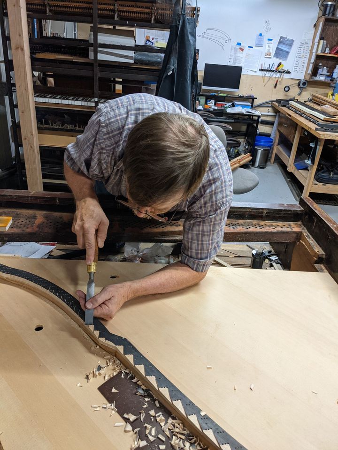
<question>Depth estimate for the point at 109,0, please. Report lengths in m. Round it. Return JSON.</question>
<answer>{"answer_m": 3.6}</answer>
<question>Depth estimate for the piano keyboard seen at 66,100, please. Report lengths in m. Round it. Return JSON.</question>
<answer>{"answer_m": 3.9}</answer>
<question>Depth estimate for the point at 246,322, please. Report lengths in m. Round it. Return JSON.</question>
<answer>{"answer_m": 1.9}</answer>
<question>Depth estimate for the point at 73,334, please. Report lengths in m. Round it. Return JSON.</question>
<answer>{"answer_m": 1.8}</answer>
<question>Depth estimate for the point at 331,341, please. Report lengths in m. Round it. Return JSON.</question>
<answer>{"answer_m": 1.9}</answer>
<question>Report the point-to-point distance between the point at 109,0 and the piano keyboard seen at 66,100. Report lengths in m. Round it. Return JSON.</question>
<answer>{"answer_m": 0.9}</answer>
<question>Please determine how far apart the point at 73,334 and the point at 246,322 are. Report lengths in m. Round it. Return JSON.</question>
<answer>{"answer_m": 0.7}</answer>
